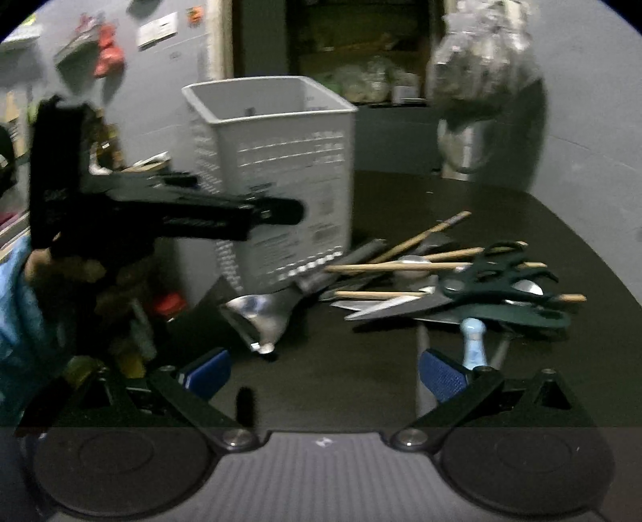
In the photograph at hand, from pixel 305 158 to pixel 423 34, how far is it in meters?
2.017

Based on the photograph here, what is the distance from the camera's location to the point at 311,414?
15.0 cm

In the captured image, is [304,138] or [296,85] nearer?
[304,138]

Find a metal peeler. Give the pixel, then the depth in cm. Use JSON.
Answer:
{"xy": [261, 317], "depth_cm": 21.0}

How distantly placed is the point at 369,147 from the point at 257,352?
3.701 ft

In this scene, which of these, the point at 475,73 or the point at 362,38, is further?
the point at 362,38

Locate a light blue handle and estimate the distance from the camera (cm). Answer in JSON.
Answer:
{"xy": [474, 341], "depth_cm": 17.9}

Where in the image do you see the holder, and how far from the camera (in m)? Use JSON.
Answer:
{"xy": [280, 169], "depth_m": 0.197}

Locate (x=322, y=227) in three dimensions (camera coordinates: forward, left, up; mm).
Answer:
(245, 2, 42)

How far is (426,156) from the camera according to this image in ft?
3.625

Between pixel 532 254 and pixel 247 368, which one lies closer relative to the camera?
pixel 247 368

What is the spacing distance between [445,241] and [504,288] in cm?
9.7

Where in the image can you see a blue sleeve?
(20, 313)

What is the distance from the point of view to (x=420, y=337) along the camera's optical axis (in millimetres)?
195

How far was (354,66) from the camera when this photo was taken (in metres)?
1.647

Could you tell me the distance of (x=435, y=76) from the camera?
0.434m

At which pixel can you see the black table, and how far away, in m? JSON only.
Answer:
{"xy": [521, 361], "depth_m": 0.169}

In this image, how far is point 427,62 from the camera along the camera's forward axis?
1.480 meters

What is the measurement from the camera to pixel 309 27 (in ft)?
4.955

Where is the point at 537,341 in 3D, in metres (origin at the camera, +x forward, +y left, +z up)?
(0.183, -0.164, -0.049)

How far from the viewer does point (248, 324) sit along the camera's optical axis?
0.685 ft

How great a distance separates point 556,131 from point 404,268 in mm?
483
